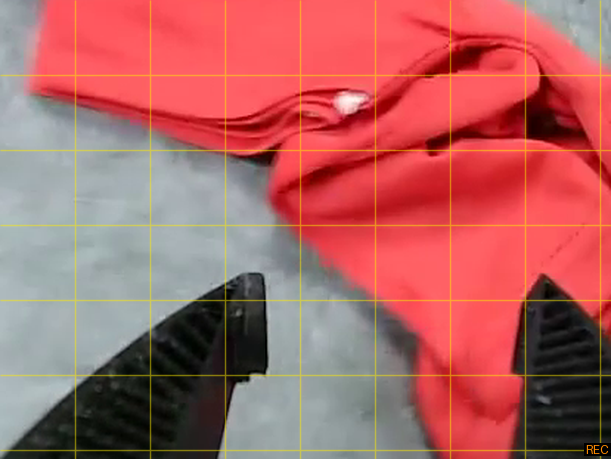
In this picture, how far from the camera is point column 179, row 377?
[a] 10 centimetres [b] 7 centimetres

[a]

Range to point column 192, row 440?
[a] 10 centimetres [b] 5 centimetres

[a]

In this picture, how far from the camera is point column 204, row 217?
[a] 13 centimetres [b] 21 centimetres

[b]

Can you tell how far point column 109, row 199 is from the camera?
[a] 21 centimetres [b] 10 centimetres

[a]

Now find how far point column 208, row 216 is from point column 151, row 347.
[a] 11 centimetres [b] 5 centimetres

[a]

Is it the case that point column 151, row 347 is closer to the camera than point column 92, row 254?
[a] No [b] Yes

[b]

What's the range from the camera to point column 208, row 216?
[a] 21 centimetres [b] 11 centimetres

[a]

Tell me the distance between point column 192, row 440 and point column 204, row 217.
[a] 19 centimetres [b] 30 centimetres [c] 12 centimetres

[c]

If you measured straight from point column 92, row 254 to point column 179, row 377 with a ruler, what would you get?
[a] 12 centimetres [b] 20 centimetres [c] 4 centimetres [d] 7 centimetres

[a]

